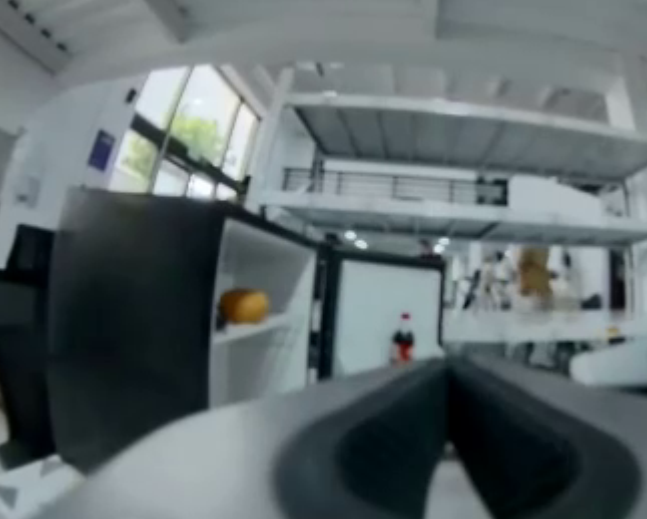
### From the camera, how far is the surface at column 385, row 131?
4.3 feet.

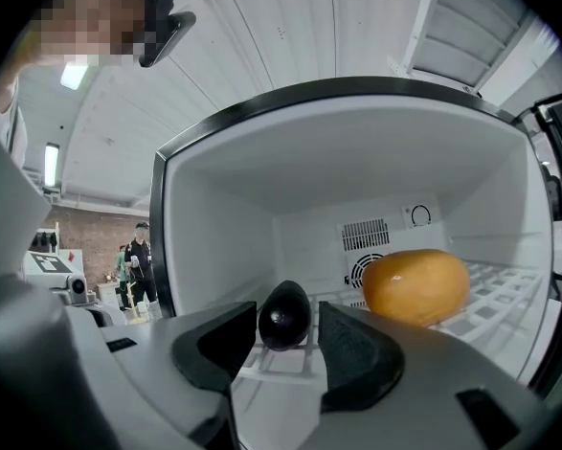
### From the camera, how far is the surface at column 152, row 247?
0.3 feet.

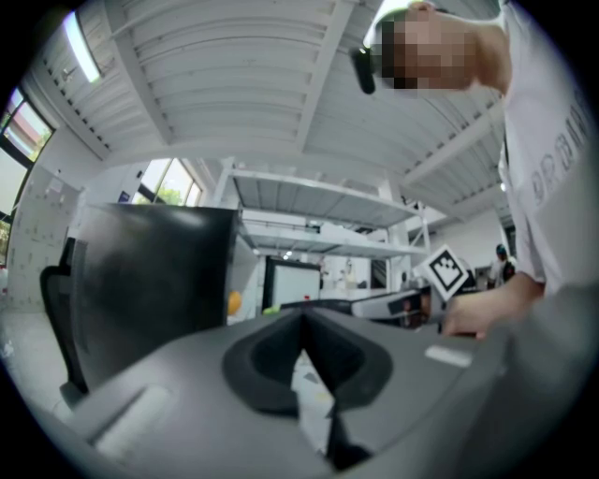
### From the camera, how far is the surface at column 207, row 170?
14.6 feet.

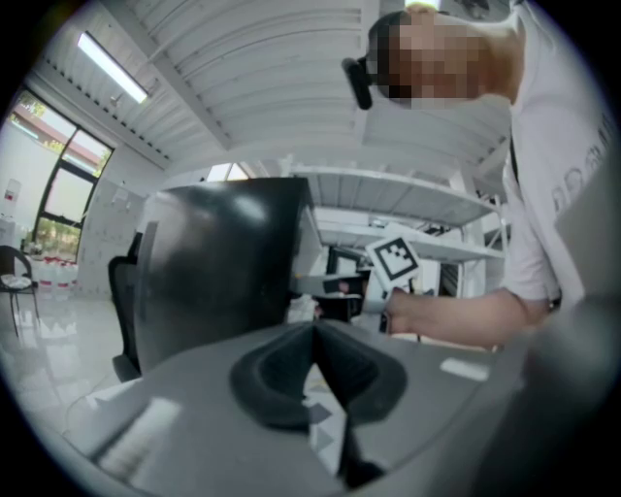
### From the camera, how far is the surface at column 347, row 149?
5.1 feet.

